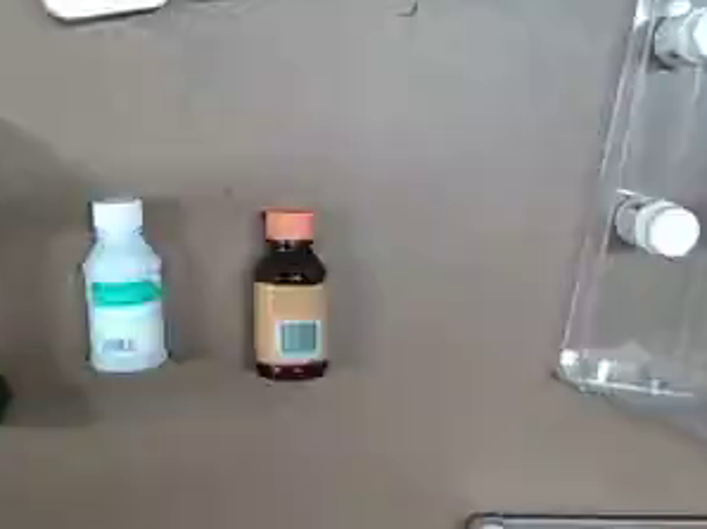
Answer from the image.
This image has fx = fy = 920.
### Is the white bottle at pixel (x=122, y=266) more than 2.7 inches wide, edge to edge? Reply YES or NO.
NO

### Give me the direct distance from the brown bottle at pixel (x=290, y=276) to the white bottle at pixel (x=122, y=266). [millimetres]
97

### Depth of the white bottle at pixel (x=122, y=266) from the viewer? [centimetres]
52.8

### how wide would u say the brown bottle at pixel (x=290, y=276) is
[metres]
0.040

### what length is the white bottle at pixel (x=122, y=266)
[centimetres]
10.0

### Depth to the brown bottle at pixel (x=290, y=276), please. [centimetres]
53.1

